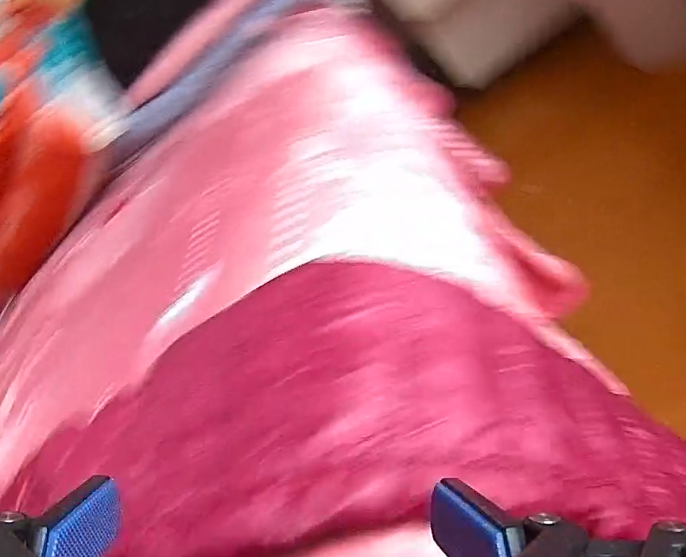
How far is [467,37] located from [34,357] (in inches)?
35.97

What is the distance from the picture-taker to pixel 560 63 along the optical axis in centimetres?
115.2

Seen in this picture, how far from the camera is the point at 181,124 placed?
95.9 centimetres

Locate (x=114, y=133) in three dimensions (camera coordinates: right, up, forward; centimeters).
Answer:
(-37.9, 25.4, 92.5)

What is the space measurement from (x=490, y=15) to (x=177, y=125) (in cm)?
61.0

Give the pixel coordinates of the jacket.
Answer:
(389, 398)

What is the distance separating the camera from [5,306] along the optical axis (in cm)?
116.2

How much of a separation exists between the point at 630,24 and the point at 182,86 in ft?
2.810

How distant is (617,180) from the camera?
841mm

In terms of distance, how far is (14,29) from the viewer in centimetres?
90.9

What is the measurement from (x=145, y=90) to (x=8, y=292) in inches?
21.51

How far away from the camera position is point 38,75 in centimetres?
89.1

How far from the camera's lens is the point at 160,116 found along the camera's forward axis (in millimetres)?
1005

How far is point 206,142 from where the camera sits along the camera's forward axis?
711 millimetres

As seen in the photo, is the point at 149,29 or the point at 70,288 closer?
the point at 70,288

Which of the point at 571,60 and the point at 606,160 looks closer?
the point at 606,160

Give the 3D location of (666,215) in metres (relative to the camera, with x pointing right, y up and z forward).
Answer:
(0.451, 0.099, 0.732)
